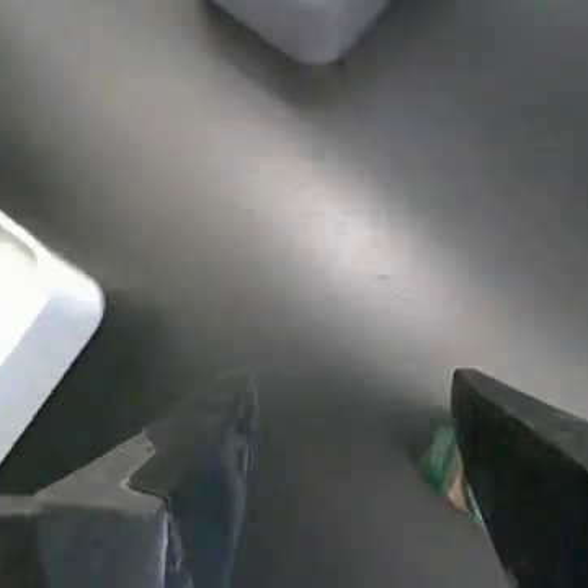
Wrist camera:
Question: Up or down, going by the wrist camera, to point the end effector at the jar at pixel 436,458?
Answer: down

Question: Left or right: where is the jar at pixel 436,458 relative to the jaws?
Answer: right

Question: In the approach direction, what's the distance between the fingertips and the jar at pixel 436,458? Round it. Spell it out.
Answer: fifteen centimetres

